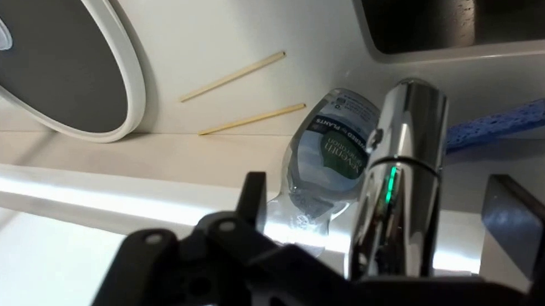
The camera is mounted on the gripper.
Weighing pixel [473, 122] against pixel [402, 59] for camera distance, the nearer is pixel [473, 122].
The distance of pixel [151, 146] from pixel [284, 121] is about 27.1 cm.
Pixel [463, 232] is at a depth of 36.9 cm.
The range from the camera to pixel [16, 75] is 75.4 cm.
From where the picture was taken, pixel [151, 146] is about 69.6 cm away.
From pixel [463, 232] to pixel [16, 75] it is 77.1 cm.
